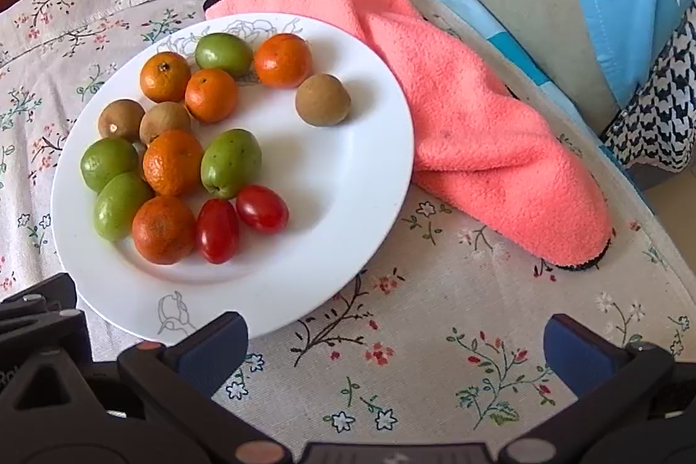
From the camera, how far is the green fruit at column 230, row 162? Answer in cm. Roughly is fine. Reply in plain English.
=> It's about 20 centimeters away.
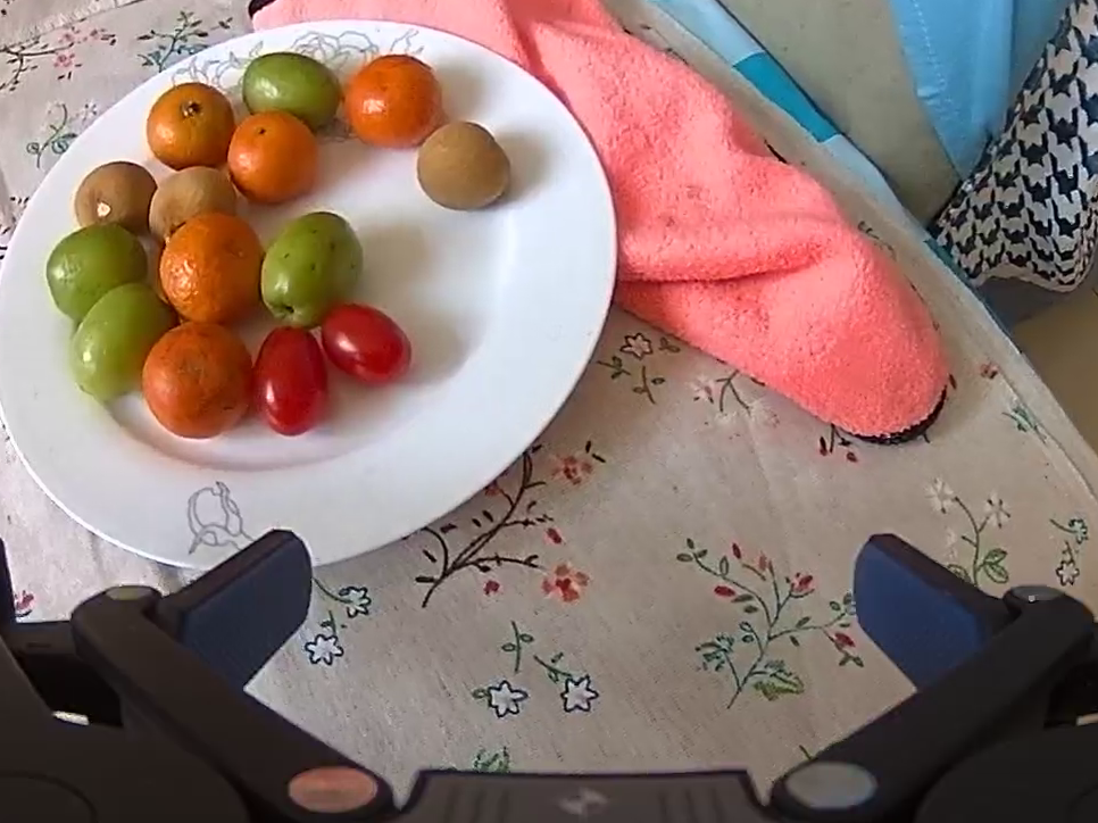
From the camera, how far is the green fruit at column 310, row 262? Answer in cm. Roughly is fine. Reply in plain English.
=> It's about 23 centimeters away.
